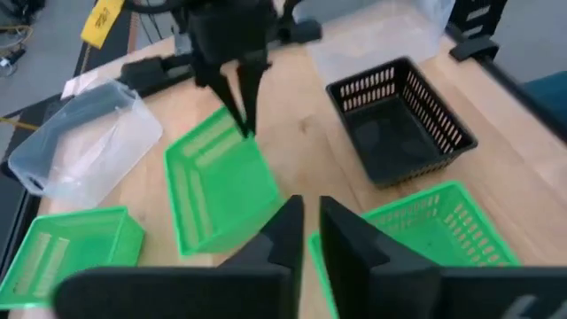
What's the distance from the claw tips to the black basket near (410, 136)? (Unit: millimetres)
296 mm.
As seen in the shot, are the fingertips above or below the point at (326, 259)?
Above.
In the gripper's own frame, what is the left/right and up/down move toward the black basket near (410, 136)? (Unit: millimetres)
Right 146 mm, down 37 mm.
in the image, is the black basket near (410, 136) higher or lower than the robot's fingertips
Higher.
